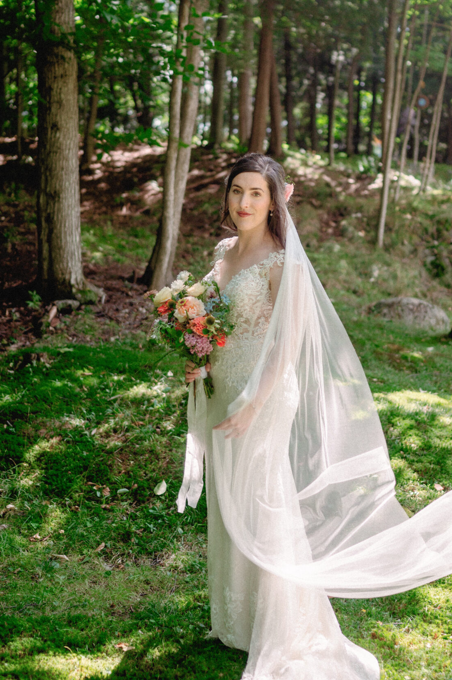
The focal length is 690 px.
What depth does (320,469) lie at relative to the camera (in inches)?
152

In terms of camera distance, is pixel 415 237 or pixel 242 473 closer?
pixel 242 473

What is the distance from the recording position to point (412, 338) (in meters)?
9.76

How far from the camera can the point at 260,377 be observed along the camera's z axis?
345cm

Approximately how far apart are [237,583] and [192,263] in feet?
28.8

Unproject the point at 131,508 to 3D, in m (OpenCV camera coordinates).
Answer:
(-0.76, 1.37, 5.73)

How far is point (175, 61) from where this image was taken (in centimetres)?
860

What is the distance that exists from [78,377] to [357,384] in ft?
13.1

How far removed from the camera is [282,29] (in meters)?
16.6

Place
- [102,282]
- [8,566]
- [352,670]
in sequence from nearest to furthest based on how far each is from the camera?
1. [352,670]
2. [8,566]
3. [102,282]

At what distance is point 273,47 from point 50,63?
9170 millimetres

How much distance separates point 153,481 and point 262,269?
296cm

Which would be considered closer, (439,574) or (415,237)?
(439,574)

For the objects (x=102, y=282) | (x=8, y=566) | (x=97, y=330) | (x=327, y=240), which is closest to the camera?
(x=8, y=566)

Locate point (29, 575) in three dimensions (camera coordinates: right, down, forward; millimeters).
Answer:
(-1346, 1614, 4870)

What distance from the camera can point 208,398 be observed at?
3.79 m

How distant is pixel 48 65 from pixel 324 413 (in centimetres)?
616

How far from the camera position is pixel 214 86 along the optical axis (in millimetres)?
17568

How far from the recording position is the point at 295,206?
14926mm

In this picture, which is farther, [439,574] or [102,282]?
[102,282]

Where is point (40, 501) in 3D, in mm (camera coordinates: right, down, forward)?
(-1503, 1305, 5732)

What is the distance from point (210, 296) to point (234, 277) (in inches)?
6.6

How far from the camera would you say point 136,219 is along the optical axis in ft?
45.6
